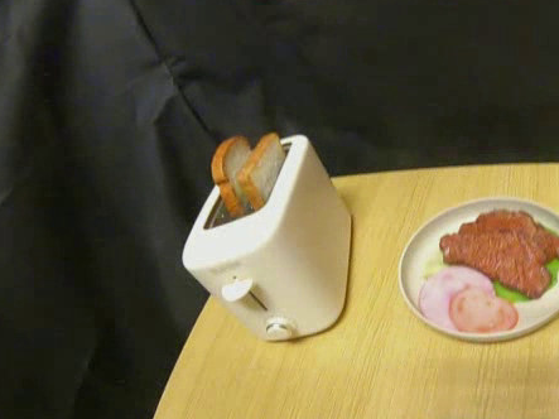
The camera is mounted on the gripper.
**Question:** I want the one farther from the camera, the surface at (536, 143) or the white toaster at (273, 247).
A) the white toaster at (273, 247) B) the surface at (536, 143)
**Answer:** B

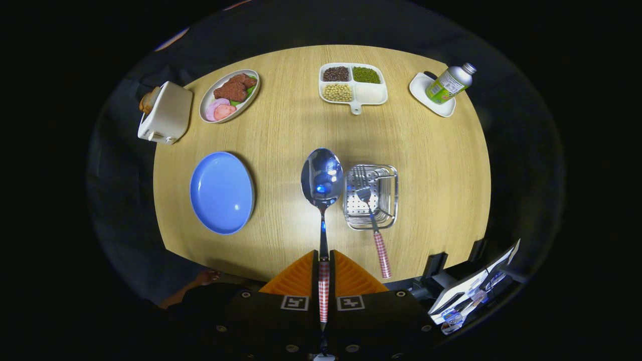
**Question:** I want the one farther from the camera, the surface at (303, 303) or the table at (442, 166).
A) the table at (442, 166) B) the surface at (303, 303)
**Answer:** A

